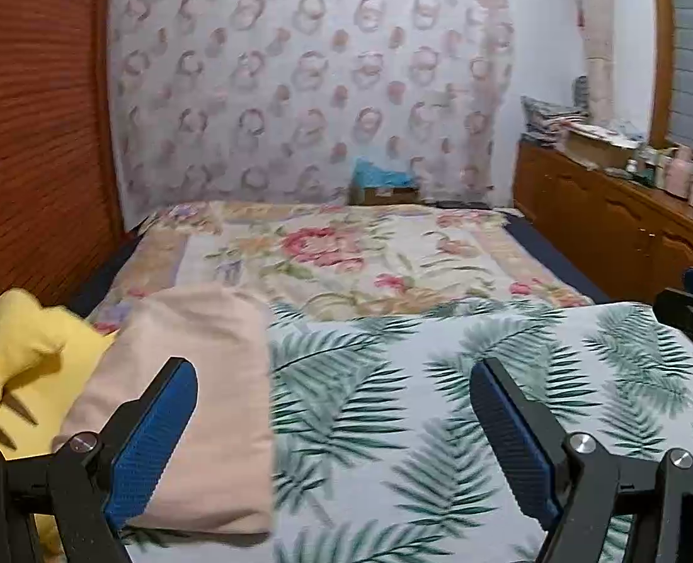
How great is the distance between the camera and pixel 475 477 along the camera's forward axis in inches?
9.75

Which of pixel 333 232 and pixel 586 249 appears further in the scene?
pixel 586 249

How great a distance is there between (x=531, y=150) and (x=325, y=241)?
1.56m

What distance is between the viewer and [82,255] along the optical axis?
0.91 m

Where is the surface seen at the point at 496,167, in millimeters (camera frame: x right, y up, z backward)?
(933, 695, -2214)

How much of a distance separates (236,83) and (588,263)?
199.3 cm

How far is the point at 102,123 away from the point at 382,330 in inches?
43.14

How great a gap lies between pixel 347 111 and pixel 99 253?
146.0 cm

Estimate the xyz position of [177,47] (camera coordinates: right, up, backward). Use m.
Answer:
(-0.878, 1.215, -1.630)

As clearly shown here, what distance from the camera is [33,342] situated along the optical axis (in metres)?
0.39

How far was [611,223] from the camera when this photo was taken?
145.3cm

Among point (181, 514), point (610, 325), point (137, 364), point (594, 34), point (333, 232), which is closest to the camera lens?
point (181, 514)

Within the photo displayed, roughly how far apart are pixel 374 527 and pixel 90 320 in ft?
2.33

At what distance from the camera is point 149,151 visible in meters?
1.88

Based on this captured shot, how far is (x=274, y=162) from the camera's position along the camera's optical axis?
6.625 feet

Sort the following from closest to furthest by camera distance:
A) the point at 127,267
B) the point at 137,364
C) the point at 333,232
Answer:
the point at 137,364, the point at 127,267, the point at 333,232

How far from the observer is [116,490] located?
2.40 inches

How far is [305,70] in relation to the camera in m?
1.81

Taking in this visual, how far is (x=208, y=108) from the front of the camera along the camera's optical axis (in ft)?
5.99

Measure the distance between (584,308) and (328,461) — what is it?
0.38 meters

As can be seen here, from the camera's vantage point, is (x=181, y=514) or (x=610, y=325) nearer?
(x=181, y=514)

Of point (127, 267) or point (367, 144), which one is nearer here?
point (127, 267)

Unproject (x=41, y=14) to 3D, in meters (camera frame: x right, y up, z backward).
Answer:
(-0.703, 0.609, -0.523)
